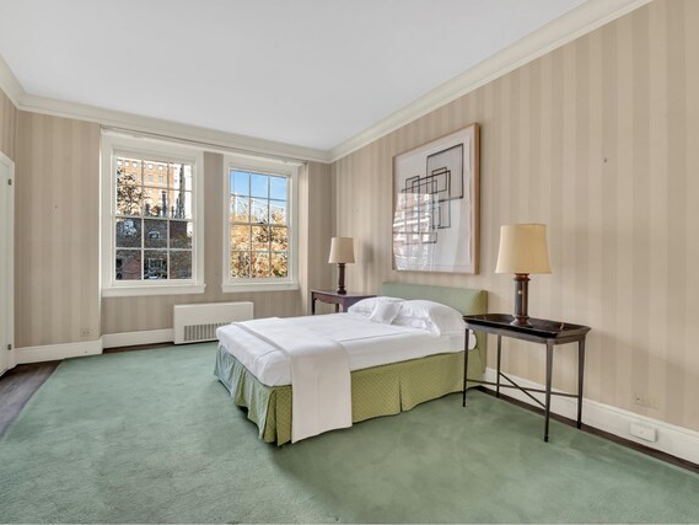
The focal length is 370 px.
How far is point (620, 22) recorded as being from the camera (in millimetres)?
2421

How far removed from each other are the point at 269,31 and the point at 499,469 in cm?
339

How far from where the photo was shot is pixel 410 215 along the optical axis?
4.19 meters

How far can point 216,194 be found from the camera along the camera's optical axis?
5.32 m

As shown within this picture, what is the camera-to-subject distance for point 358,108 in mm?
4323

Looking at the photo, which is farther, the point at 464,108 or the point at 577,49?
the point at 464,108

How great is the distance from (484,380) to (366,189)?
9.45 ft

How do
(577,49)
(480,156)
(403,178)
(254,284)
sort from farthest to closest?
(254,284) > (403,178) > (480,156) > (577,49)

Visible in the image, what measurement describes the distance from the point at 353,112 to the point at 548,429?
148 inches

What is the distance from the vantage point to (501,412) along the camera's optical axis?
110 inches

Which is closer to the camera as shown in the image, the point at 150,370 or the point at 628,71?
the point at 628,71

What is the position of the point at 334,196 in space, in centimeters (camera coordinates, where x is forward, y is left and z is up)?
(591, 23, 107)

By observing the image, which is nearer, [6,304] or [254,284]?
[6,304]

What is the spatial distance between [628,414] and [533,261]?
1145 mm

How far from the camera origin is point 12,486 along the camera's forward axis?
1.86 metres

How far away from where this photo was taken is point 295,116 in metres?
4.54

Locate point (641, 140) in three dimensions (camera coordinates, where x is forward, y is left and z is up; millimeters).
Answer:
(2323, -1861, 774)

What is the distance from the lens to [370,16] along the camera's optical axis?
2.70 meters

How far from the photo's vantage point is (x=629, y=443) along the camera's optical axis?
232 cm

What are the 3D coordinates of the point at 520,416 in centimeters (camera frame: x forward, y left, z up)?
(272, -127, -114)

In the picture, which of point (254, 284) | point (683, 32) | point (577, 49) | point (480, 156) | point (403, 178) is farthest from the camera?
point (254, 284)

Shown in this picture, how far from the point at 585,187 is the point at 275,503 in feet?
9.13

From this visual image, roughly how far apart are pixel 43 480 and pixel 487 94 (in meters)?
4.14
